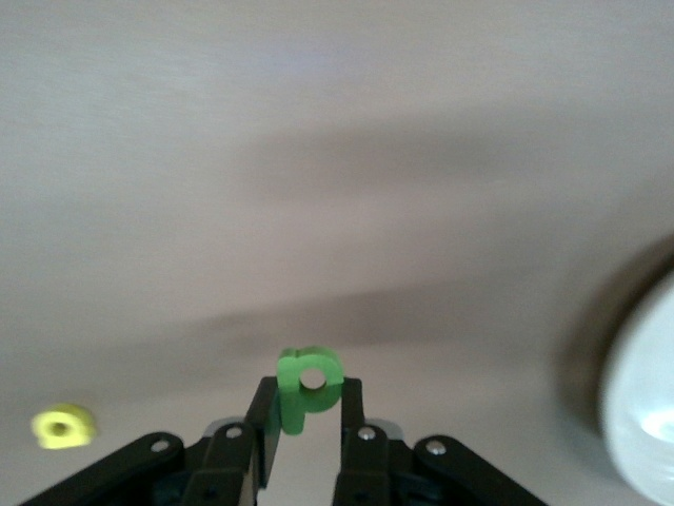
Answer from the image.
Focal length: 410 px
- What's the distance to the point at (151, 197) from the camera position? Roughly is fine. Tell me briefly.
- Depth: 20 centimetres.
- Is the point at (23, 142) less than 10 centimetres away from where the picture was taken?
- No.
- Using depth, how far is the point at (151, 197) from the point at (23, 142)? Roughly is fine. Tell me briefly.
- Around 6 centimetres.
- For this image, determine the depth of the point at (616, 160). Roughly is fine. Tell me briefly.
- Around 21 centimetres.
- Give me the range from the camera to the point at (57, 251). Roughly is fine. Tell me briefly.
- 21 centimetres from the camera.
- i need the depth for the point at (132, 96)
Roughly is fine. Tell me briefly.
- Around 19 centimetres.
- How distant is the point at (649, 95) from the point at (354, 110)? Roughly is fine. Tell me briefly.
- Approximately 15 centimetres.
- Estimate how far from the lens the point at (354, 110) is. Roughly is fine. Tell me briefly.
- It's about 19 centimetres away.
